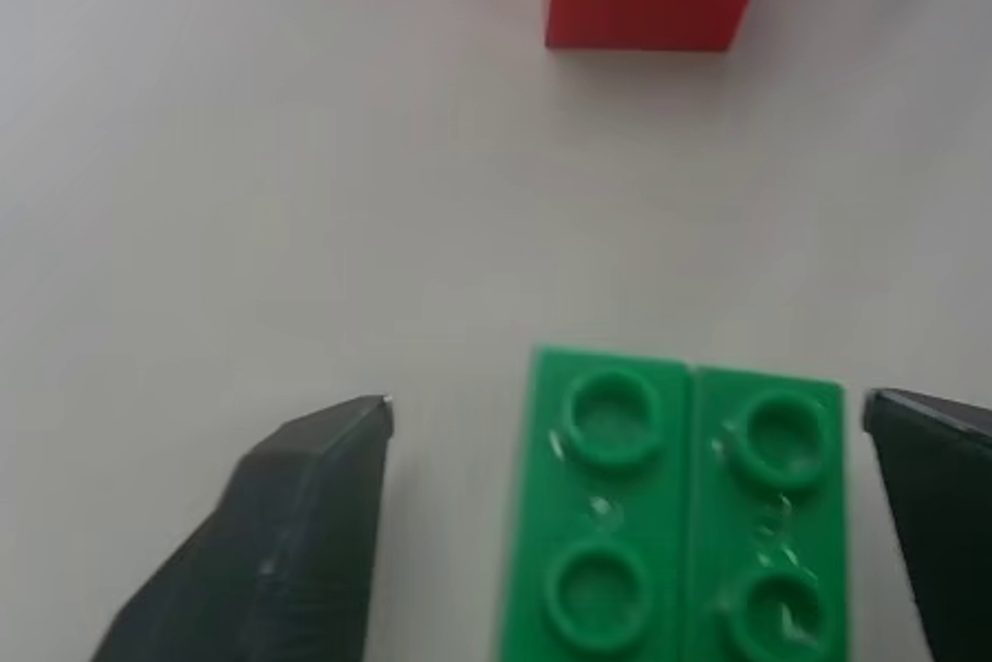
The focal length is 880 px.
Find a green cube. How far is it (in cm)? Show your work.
Location: (680, 566)
Endpoints: (513, 514), (844, 551)
Span in the image = sqrt((844 - 513)^2 + (551 - 514)^2) = 333 px
Physical span: about 3.1 cm
Depth = focal length * physical span / span in the image = 880 * 3.1 / 333 = 8.2 cm
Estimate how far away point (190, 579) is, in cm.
6.4
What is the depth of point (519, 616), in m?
0.080
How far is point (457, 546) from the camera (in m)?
0.100
